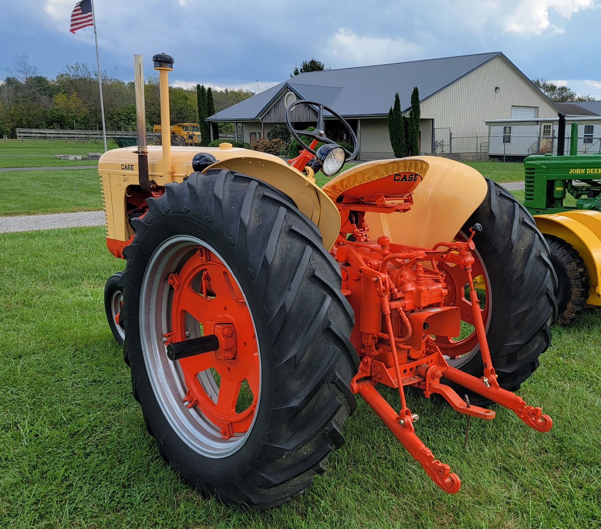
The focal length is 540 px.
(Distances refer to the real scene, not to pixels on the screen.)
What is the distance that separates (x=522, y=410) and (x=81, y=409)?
2.35m

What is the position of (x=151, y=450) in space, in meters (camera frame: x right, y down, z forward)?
(-0.74, 0.92, 2.68)

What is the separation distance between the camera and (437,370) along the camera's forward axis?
2.54m

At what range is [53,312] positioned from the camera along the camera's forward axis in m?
4.66

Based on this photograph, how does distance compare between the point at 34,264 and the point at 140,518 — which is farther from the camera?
the point at 34,264

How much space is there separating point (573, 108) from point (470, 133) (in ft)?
45.5

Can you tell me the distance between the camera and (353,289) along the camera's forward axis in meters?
2.44

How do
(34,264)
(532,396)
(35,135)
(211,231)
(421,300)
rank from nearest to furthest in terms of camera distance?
(211,231) < (421,300) < (532,396) < (34,264) < (35,135)

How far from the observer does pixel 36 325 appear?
4336 mm

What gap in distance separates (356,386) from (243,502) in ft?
2.16

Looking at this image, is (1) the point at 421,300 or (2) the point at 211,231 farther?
(1) the point at 421,300

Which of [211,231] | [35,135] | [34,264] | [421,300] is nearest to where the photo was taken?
[211,231]

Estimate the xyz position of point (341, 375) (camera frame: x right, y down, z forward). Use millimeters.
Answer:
(147, 396, 1929)

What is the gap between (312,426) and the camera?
191 cm

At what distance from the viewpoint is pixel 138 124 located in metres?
3.01

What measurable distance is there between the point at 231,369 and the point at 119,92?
59.5m

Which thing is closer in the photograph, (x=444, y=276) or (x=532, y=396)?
(x=444, y=276)

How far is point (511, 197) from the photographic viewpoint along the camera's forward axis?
2.88 meters

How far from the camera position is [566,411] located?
9.75 ft

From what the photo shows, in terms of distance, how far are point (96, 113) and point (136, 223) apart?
56.0 m

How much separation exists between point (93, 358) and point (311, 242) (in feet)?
8.16

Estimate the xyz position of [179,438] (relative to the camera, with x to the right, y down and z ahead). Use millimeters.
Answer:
(-545, 787, 2439)

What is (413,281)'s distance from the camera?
8.14ft
